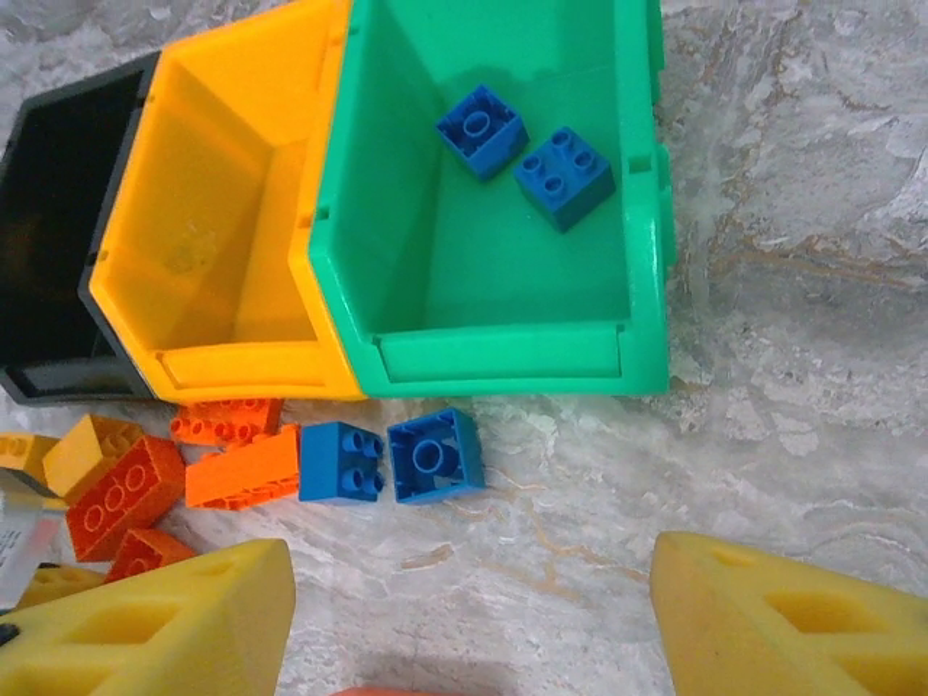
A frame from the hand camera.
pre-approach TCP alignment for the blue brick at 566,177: 42 mm to the right; 35 mm up
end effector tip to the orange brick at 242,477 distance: 185 mm
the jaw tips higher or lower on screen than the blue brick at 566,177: lower
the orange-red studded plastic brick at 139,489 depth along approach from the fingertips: 158 mm
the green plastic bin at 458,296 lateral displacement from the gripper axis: 4 mm to the left
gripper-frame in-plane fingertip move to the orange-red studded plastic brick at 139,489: 165 mm to the left; 114 mm down
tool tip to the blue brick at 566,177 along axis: 180 mm
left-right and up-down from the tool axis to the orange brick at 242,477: 99 mm to the left; 85 mm down
